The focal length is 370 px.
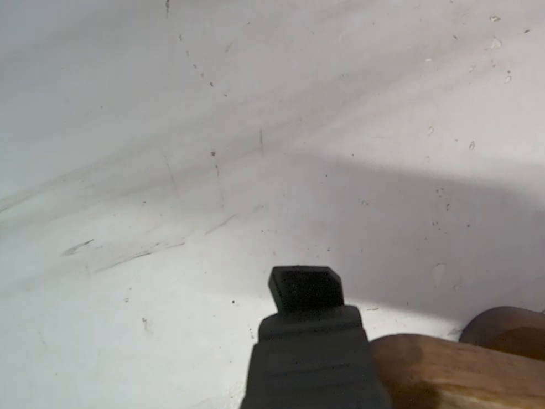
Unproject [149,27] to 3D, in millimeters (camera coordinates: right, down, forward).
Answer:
(-55, -77, 193)

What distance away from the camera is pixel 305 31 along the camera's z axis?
18.0 cm

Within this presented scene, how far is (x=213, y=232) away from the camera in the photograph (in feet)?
0.62

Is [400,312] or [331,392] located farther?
[400,312]

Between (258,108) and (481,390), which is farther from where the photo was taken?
(258,108)

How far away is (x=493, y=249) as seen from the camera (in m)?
0.17

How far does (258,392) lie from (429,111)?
143 mm

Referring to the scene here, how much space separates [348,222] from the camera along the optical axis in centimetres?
17.8

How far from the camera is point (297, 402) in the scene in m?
0.08

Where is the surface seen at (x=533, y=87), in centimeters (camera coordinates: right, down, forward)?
(12.2, -5.2, 16.1)

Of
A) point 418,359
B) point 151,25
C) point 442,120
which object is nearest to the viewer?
point 418,359

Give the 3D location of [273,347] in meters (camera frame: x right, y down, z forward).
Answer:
(0.001, 0.033, 0.091)

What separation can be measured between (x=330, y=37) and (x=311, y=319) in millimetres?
130

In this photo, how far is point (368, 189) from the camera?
176 mm

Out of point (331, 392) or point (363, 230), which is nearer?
point (331, 392)

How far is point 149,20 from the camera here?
193 mm

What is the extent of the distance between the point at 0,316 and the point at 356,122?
0.20m

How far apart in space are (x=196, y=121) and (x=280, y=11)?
0.06m

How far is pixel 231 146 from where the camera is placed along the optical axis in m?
0.19

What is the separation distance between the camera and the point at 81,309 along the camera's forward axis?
0.20m

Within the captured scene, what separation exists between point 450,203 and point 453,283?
3.7cm

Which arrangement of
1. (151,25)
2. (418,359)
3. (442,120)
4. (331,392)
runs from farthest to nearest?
(151,25) → (442,120) → (418,359) → (331,392)

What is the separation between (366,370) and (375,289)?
0.10 meters
